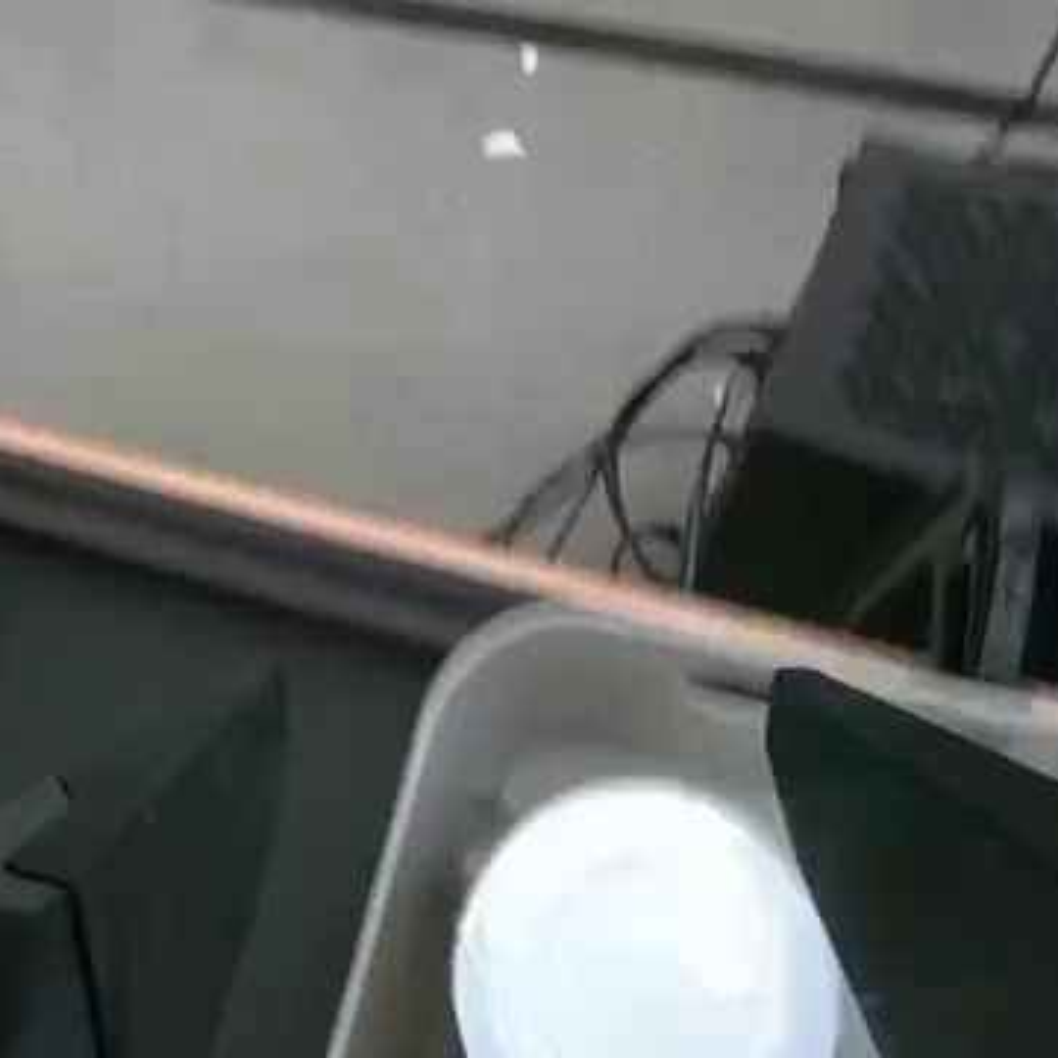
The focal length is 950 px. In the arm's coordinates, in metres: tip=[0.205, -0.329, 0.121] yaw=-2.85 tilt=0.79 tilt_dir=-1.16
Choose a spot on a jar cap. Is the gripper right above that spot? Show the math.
Jar cap: at (636, 927)
Where the gripper would land: (551, 780)
Gap right in the image: about 0.010 m
Gap up in the image: about -0.024 m
Image right, in the arm's axes = (cos(yaw), sin(yaw)) = (cos(-2.85), sin(-2.85)) = (-0.958, -0.287)
Image up, in the arm's axes = (-sin(yaw), cos(yaw)) = (0.287, -0.958)
Move = gap right * image right + gap up * image up = 0.010 * (-0.958, -0.287) + (-0.024) * (0.287, -0.958) = (-0.016, 0.020) m
Target = tip + move = (0.205, -0.329) + (-0.016, 0.020) = (0.189, -0.309) m
Distance to move = sqrt((-0.016)^2 + 0.020^2) = 0.026 m
Lined up (within 0.02 m)? 0.026 >= 0.02, so no
